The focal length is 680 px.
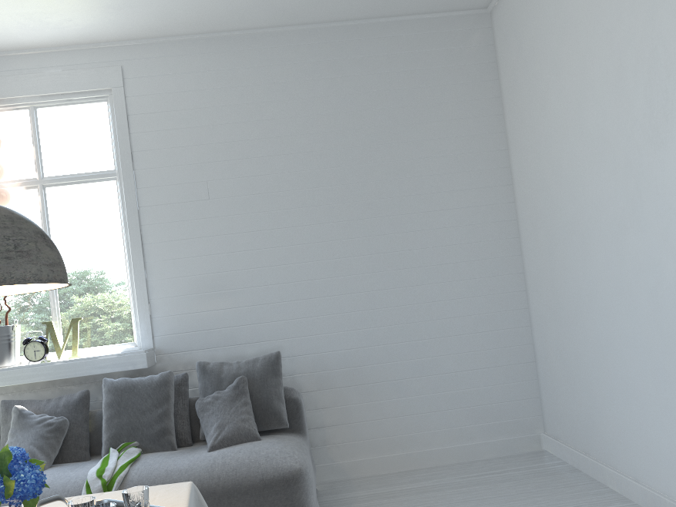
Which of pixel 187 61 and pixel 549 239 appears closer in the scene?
pixel 549 239

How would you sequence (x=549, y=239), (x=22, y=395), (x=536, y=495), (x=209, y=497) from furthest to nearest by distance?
(x=22, y=395) > (x=549, y=239) > (x=536, y=495) > (x=209, y=497)

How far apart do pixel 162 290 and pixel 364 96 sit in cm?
226

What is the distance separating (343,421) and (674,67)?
11.5 ft

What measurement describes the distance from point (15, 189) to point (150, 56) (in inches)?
59.5

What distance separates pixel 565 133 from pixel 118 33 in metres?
3.45

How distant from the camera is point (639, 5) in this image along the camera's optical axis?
346 centimetres

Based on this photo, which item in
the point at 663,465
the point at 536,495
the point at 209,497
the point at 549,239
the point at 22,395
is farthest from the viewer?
the point at 22,395

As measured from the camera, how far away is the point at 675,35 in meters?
3.18

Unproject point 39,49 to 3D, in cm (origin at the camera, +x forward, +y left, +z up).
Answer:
(551, 235, 160)

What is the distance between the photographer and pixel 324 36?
5677 millimetres

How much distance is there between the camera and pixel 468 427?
5.51 m

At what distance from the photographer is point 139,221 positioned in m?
5.47

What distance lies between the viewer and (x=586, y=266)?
4.39 metres

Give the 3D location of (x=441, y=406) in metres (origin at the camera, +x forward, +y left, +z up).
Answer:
(5.51, -0.84, -1.25)

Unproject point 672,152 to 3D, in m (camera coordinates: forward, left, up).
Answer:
(3.29, -1.62, 0.49)

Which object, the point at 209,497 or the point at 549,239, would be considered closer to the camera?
the point at 209,497

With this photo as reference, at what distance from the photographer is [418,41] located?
5.72 meters

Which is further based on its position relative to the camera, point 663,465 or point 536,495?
point 536,495

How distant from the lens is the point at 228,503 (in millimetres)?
3999

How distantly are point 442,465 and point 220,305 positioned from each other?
2.19 metres

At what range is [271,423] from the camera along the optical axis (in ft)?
16.0

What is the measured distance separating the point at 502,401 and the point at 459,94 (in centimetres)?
256
